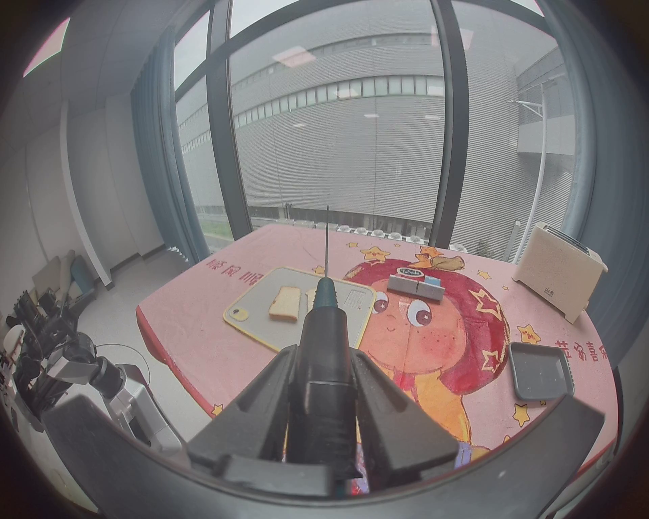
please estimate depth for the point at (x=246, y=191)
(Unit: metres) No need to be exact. Approx. 1.35 metres.
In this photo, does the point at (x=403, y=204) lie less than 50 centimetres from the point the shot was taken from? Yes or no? No.
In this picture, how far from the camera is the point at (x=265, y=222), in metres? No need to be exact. Approx. 1.41 metres.
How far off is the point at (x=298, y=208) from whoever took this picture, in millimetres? Approx. 1196 millimetres.
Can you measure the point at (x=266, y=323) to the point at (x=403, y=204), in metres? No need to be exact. Approx. 0.88 metres.
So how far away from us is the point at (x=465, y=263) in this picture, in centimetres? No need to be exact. Approx. 42 centimetres.
